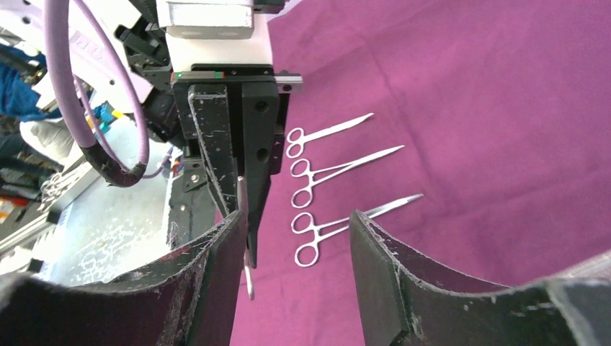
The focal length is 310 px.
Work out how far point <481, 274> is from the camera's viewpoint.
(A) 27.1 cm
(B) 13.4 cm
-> (A)
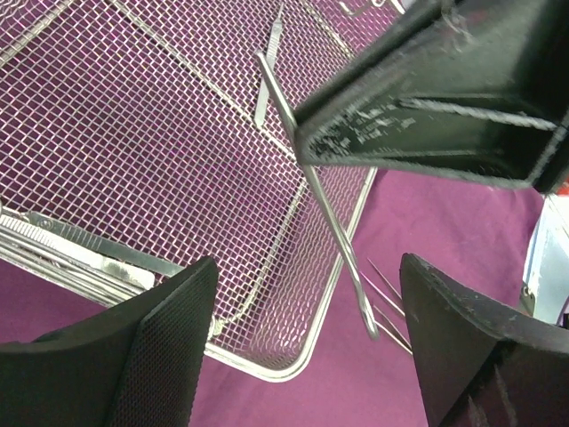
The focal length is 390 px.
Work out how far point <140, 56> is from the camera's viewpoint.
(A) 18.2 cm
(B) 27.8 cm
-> (B)
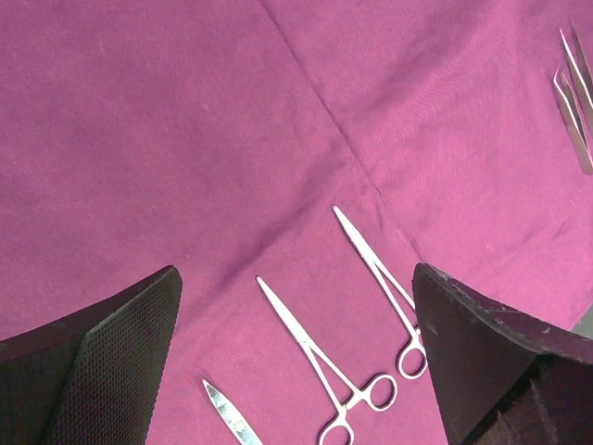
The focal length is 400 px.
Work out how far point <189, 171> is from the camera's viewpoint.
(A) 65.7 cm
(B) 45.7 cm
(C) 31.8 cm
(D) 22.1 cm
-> (D)
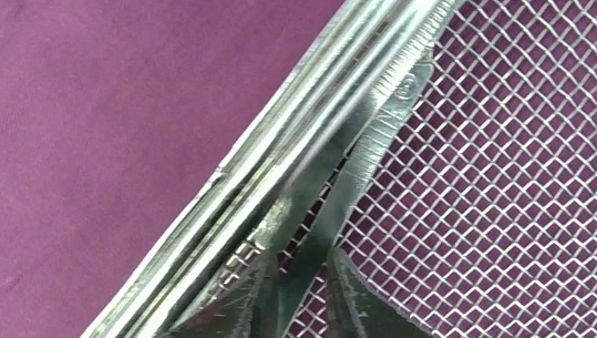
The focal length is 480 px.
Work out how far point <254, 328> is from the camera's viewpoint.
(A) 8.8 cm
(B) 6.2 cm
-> (A)
